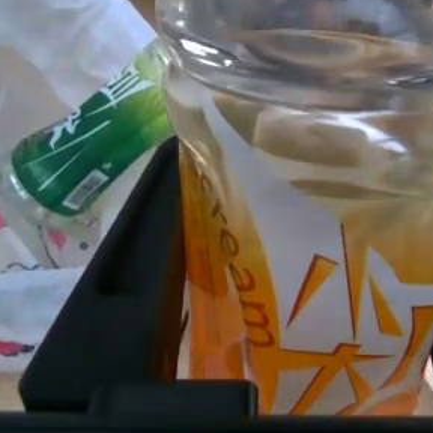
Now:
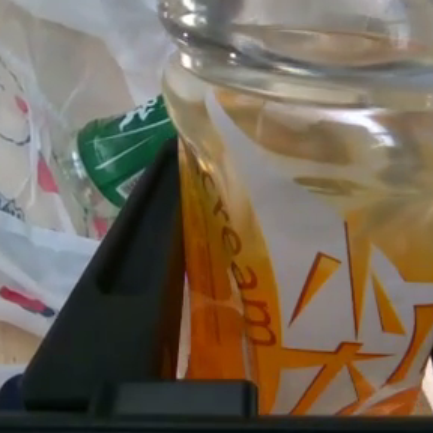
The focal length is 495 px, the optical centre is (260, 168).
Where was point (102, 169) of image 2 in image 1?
[45, 188]
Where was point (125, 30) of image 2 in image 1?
[31, 31]
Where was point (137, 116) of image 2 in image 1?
[65, 130]
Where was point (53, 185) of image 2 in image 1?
[1, 220]
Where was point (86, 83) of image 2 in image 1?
[6, 93]
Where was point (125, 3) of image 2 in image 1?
[23, 7]
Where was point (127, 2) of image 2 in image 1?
[25, 5]
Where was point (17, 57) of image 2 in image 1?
out of view
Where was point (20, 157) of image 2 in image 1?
out of view
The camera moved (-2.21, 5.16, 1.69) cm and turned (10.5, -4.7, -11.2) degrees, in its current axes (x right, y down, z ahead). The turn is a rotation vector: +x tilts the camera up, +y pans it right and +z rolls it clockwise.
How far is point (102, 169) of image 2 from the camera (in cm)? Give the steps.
Same point in image 1: (45, 188)
Lens distortion: small
Without the rotation = (45, 188) rotated by (-10.5, 4.7, 11.2) degrees = (80, 240)
Disparity in y = 240 - 169 = 71 px
Pixels from centre = 240 - 168 = 72 px
Depth = (focal length × move down - pixels from centre × move ahead) / disparity = (495 × 5.16 - 72 × 1.69) / 71 = (2554.2 - 121.68) / 71 = 2432.52 / 71 = 34.3 cm
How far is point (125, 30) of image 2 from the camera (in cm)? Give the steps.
Same point in image 1: (31, 31)
Lens distortion: small
Without the rotation = (31, 31) rotated by (-10.5, 4.7, 11.2) degrees = (106, 92)
Disparity in y = 92 - 30 = 62 px
Pixels from centre = 92 - 168 = -76 px
Depth = (focal length × move down - pixels from centre × move ahead) / disparity = (495 × 5.16 - (-76) × 1.69) / 62 = (2554.2 - (-128.44)) / 62 = 2682.64 / 62 = 43.3 cm
